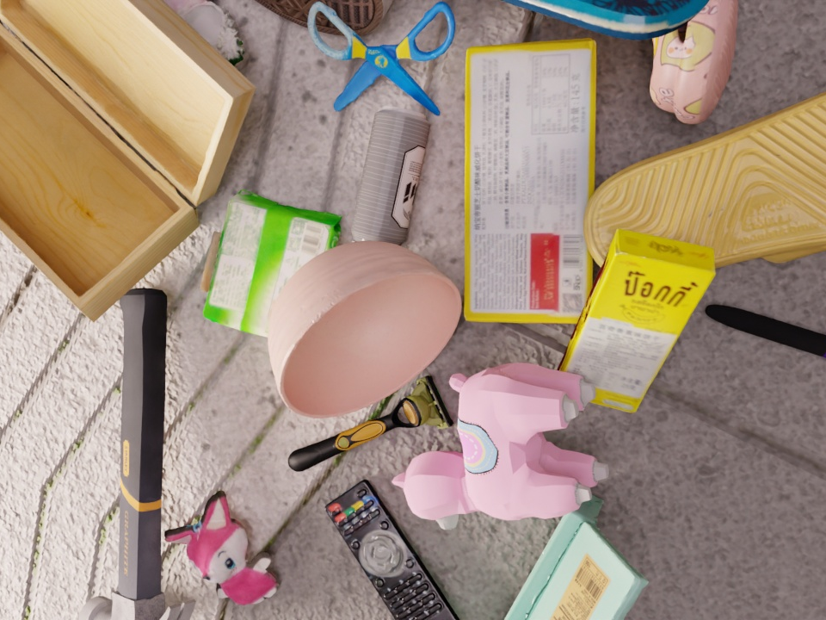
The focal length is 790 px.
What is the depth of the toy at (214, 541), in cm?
67.1
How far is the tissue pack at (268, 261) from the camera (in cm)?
64.4
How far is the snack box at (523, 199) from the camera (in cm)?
58.1
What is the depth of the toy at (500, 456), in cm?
57.9
